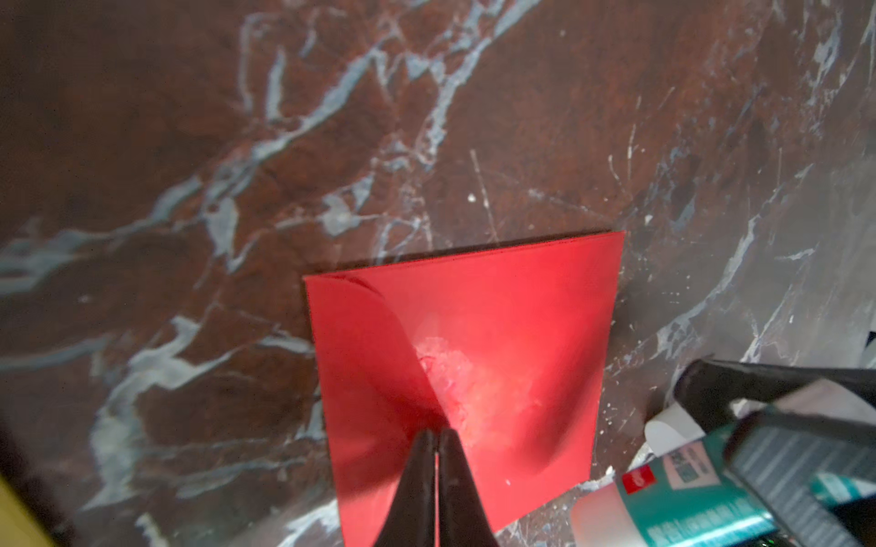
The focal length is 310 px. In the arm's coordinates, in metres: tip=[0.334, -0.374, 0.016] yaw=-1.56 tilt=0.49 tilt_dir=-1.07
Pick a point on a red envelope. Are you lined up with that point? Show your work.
Red envelope: at (463, 340)
Where the gripper would land: (430, 435)
Error right in the picture: about 0.010 m
Error up in the picture: about 0.031 m
Picture right, in the arm's axes = (cos(yaw), sin(yaw)) = (cos(-1.56), sin(-1.56)) = (0.011, -1.000)
Picture up, in the arm's axes = (-sin(yaw), cos(yaw)) = (1.000, 0.011)
Move = error right * picture right + error up * picture up = 0.010 * (0.011, -1.000) + 0.031 * (1.000, 0.011) = (0.031, -0.010) m
New position = tip + move = (0.334, -0.374) + (0.031, -0.010) = (0.365, -0.384) m
Length of the move = sqrt(0.031^2 + (-0.010)^2) = 0.033 m
Lined up (within 0.02 m)? 0.033 >= 0.02, so no
